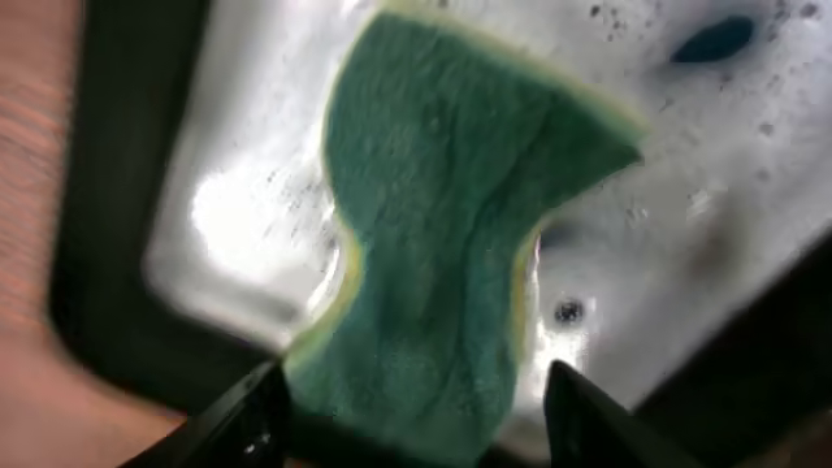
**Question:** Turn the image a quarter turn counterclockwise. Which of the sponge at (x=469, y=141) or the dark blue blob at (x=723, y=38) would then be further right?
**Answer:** The sponge.

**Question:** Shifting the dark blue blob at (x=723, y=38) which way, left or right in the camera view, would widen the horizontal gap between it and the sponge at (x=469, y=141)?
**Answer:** Right.

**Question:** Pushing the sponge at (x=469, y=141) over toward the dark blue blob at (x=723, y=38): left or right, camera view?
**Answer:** Right.

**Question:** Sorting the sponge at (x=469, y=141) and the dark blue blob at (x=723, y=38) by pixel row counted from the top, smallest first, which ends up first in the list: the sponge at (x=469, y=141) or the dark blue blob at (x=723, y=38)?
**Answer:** The dark blue blob.

